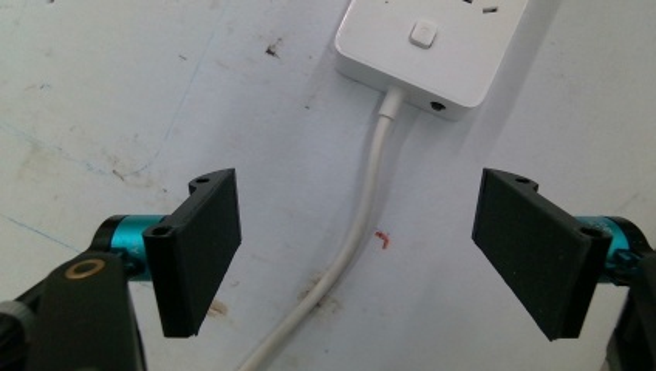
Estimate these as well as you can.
**Question:** Looking at this photo, what's the depth of pixel column 71, row 211? Use a full sentence.
**Answer:** In this image, the depth of pixel column 71, row 211 is roughly 0.217 m.

**Question:** Please report how much more distance separates the camera from the white mat at column 116, row 93 than from pixel column 478, row 226. Use a full sentence.
**Answer:** Depth-wise, the white mat at column 116, row 93 exceeds pixel column 478, row 226 by 0.097 m.

**Question:** What's the depth of pixel column 511, row 302 in this frame? Use a full sentence.
**Answer:** Along the camera's viewing axis, pixel column 511, row 302 is 0.199 m out.

**Question:** I'd like the distance from the camera to pixel column 599, row 294. Use a full sentence.
**Answer:** The distance from the camera to pixel column 599, row 294 is 0.197 m.

**Question:** Where along the depth axis is pixel column 412, row 17, counting from the camera? Use a full sentence.
**Answer:** Seen from the camera, pixel column 412, row 17 lies at a depth of 0.178 m.

**Question:** What is the distance between the camera and pixel column 627, row 95? Use a full sentence.
**Answer:** The camera is separated from pixel column 627, row 95 by 0.198 m.

**Question:** what is distance of pixel column 348, row 85 to the camera
Use a full sentence.
**Answer:** Pixel column 348, row 85 appears at a camera distance of 0.208 m.

